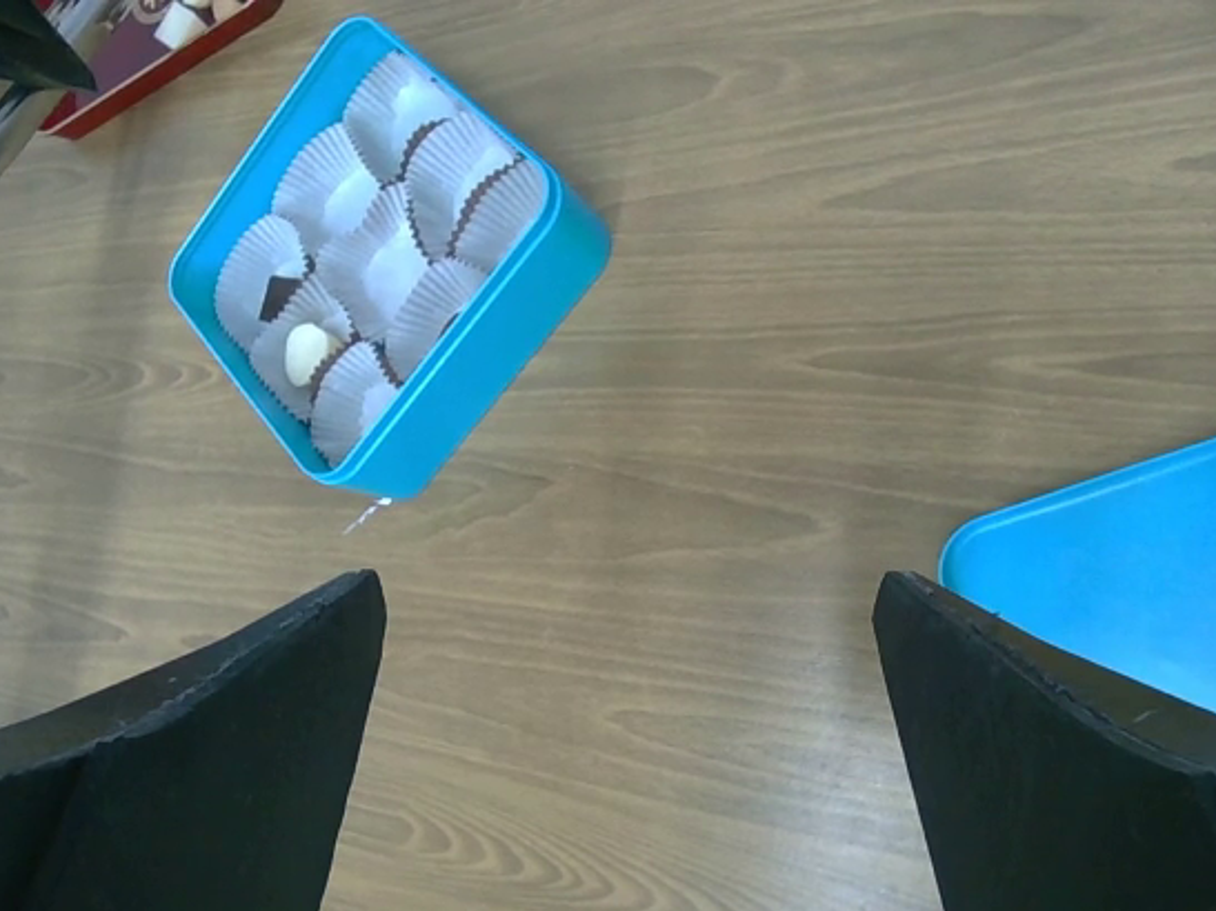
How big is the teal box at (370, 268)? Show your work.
Actual size ~ 18.6 cm
Edge pixels: (256, 407), (494, 120)
Size in the image = sqrt((494 - 256)**2 + (407 - 120)**2) = 373 px
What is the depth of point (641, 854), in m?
0.367
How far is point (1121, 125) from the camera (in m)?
0.322
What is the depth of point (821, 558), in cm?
35.0
